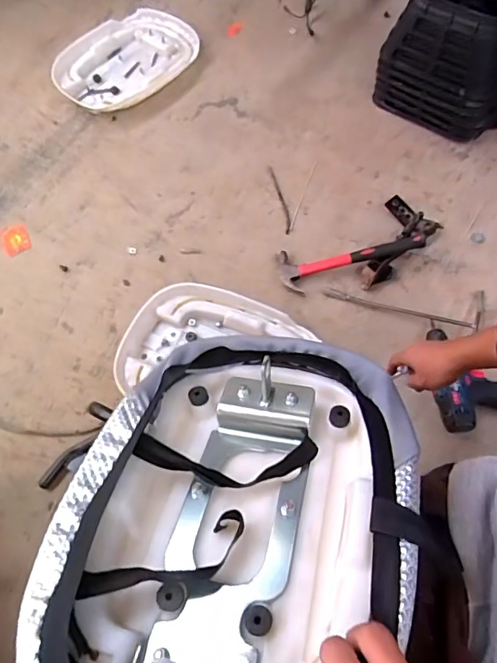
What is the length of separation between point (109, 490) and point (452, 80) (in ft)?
3.164

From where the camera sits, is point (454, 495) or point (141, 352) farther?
point (141, 352)

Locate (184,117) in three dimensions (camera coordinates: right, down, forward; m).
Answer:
(-0.153, -0.511, 1.122)

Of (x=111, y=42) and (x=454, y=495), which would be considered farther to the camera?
(x=111, y=42)

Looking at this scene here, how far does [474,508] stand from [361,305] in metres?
0.509

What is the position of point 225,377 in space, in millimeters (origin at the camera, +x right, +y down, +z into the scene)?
(-24, 49, 502)

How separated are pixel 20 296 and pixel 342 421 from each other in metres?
0.747

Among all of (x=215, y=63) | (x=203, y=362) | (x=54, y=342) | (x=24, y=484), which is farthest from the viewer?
(x=215, y=63)

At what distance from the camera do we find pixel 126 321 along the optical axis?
902mm

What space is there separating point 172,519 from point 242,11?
127.5cm

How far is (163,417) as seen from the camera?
49.3cm

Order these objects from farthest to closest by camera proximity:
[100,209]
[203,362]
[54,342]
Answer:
[100,209], [54,342], [203,362]

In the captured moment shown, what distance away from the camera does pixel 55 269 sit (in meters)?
0.958

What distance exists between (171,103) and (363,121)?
1.507 feet

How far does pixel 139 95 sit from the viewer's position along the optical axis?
3.627ft

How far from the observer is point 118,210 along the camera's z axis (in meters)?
1.009

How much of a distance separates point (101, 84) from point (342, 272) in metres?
0.778

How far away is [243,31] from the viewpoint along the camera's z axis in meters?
1.218

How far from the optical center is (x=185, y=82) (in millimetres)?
1173

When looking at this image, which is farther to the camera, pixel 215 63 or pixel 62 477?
pixel 215 63

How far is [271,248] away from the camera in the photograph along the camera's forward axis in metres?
0.938

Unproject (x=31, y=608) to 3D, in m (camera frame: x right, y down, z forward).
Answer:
(-0.147, 0.187, 0.318)

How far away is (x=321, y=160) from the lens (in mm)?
1025
